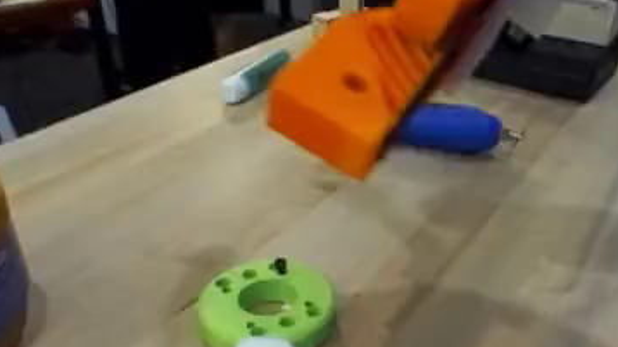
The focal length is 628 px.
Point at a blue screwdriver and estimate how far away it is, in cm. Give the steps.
Position in the image: (448, 128)
Opposite edges: (447, 153), (451, 105)
Size in the image = sqrt((451 - 447)**2 + (153 - 105)**2) = 48 px
Physical size ~ 4.7 cm
Depth = focal length * physical size / size in the image = 628 * 4.7 / 48 = 61.5 cm
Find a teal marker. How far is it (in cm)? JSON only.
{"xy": [254, 75], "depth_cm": 73.0}
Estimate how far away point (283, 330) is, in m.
0.386
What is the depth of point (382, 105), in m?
0.203
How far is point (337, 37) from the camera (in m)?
0.215
